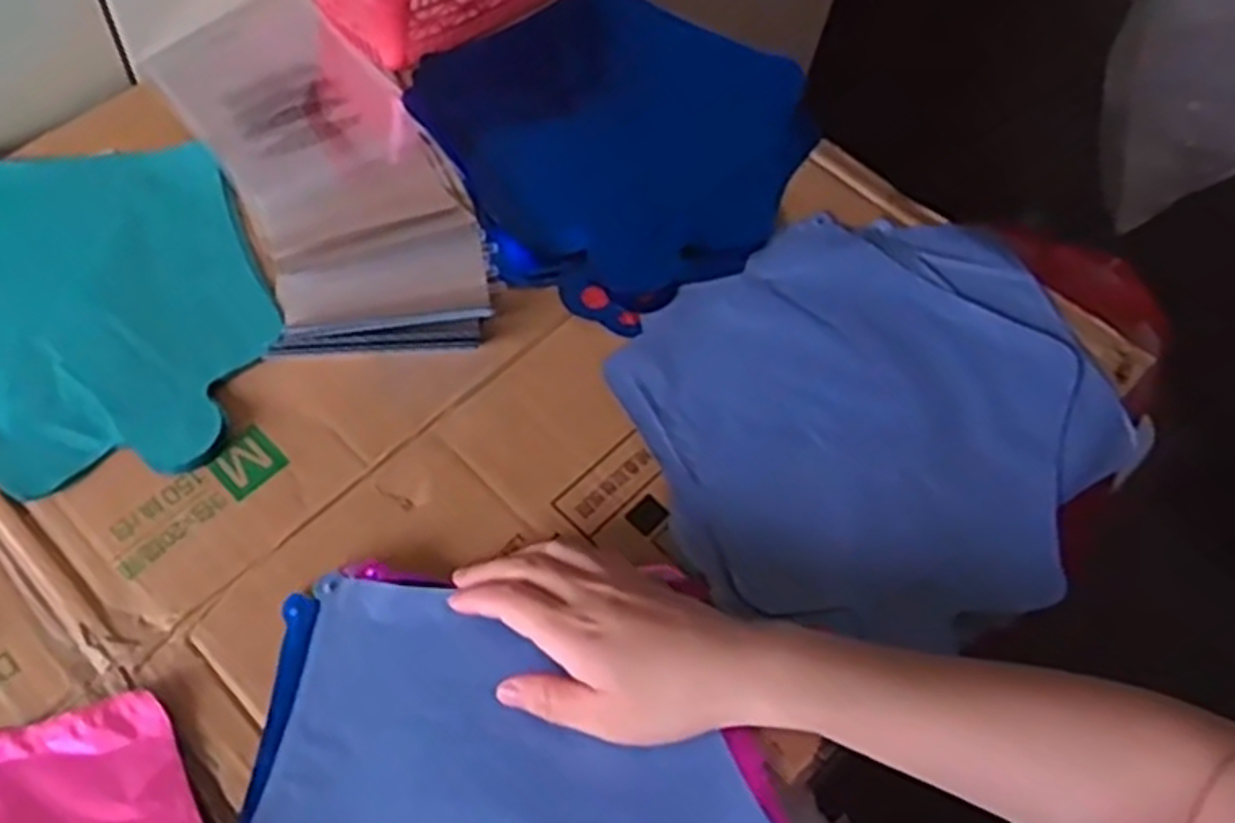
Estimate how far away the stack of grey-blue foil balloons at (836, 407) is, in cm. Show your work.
Opposite edges: (777, 233), (1007, 619)
Physical size ≈ 24.4 cm
Size in the image = √((1007 - 777)² + (619 - 233)²) = 449 px
Focal length ≈ 1030 px
Distance = focal length × physical size / size in the image = 1030 × 24.4 / 449 = 56.0 cm
